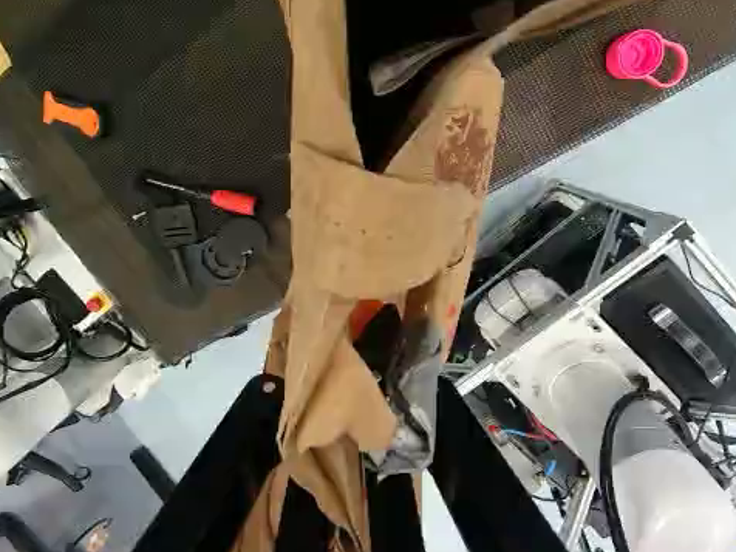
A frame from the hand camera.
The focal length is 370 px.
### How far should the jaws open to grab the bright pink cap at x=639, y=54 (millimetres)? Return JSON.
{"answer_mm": 51}

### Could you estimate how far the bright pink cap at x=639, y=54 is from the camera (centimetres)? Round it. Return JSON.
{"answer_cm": 40}

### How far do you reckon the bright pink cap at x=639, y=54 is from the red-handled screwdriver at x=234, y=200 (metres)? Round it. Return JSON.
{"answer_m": 0.51}

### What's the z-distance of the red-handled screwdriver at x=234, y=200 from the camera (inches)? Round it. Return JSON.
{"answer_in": 20}

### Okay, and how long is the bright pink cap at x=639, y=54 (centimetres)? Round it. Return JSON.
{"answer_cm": 9}

